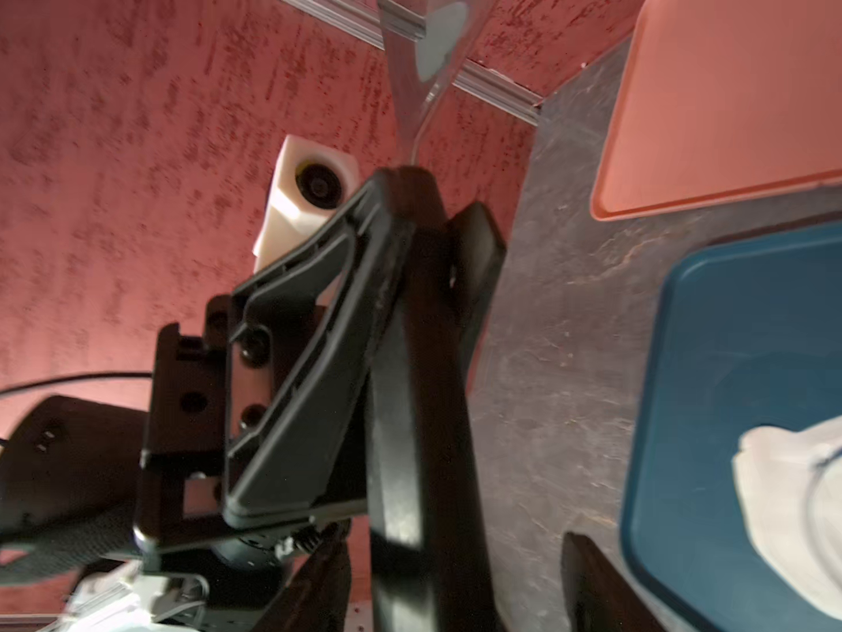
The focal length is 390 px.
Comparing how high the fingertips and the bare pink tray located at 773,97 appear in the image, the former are lower.
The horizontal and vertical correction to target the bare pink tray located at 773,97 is 26 centimeters to the right and 11 centimeters up.
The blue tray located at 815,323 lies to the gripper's right.
